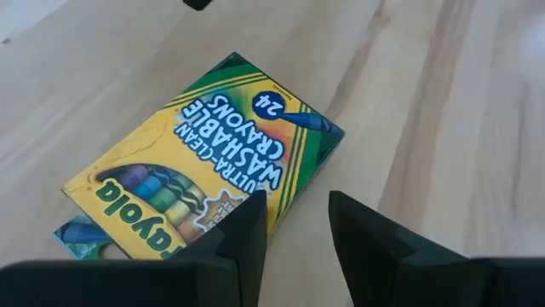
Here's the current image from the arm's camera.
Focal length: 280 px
Behind point (151, 152), at a greater camera distance, sits point (461, 159), by 0.041 m.
Point (471, 171) appears at a camera distance of 0.162 m.
Relative to the camera, point (117, 35) sits at a depth of 0.177 m.
The vector from point (59, 82) to point (117, 35) has a length of 0.047 m.
Between point (516, 20) and point (389, 272), the one that lies farther from the camera is point (516, 20).
From where the picture was taken, point (59, 82) is about 0.158 m away.
The straight-line distance between point (461, 159) and point (471, 171) is 0.009 m.
